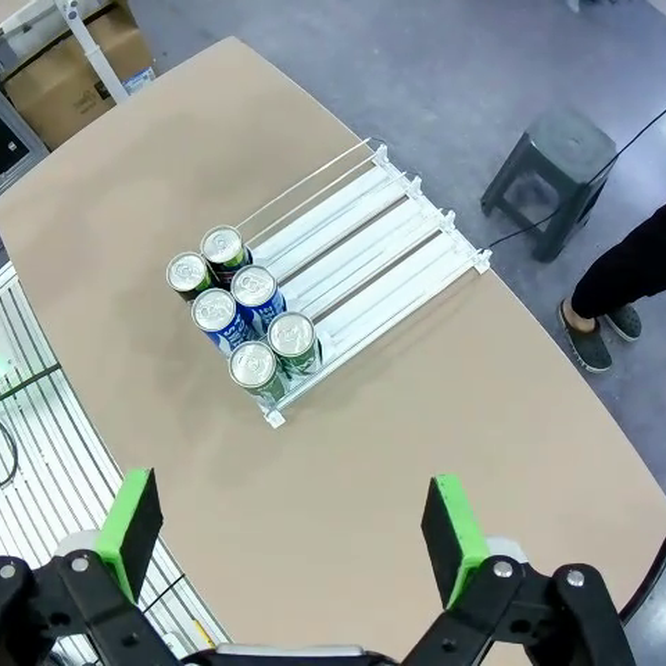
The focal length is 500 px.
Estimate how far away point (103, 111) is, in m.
1.926
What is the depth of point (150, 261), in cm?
75.5
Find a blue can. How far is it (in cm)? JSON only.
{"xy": [218, 318], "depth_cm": 55.7}
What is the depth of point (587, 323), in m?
1.394
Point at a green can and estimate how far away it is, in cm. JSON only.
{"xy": [294, 346], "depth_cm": 53.9}
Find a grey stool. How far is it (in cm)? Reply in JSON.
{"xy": [564, 149], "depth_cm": 122.3}
